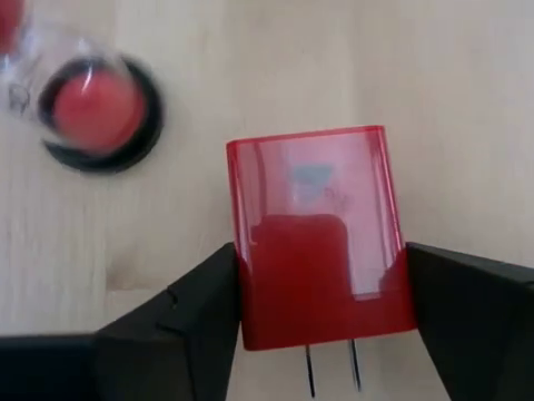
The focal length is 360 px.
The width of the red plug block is 4.4 centimeters.
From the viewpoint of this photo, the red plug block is 9.5 centimeters away.
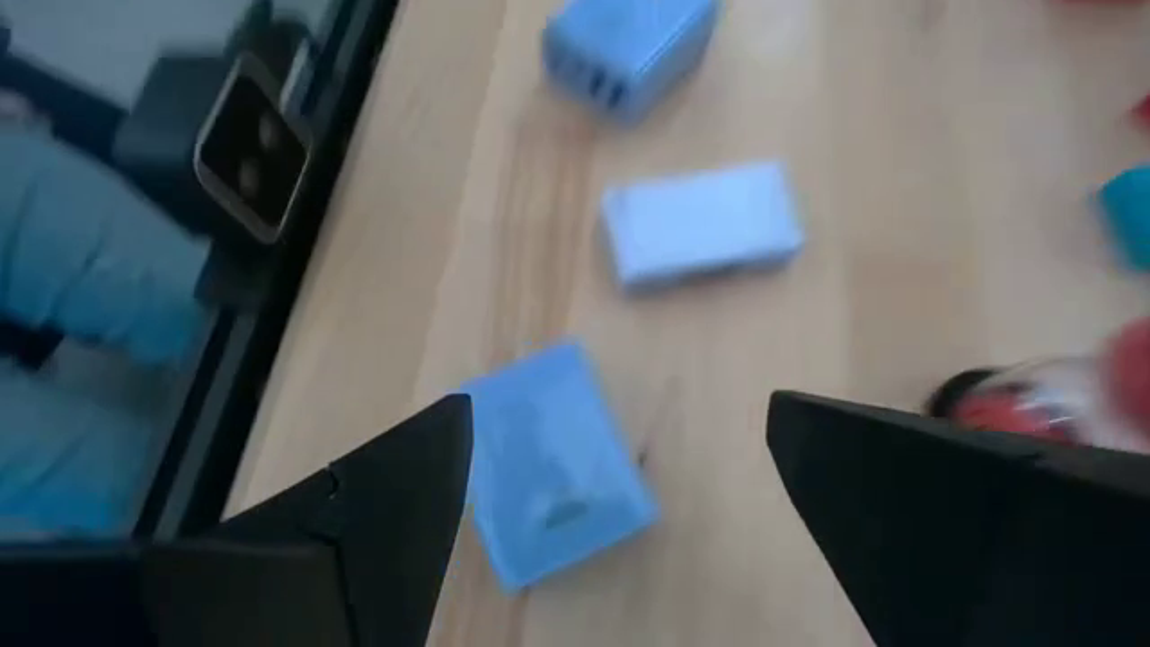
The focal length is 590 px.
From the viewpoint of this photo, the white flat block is 19.5 centimeters away.
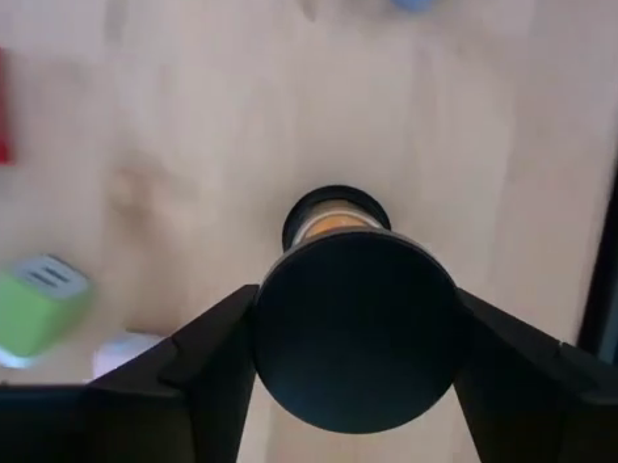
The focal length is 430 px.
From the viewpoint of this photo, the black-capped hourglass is 9.0 centimeters away.
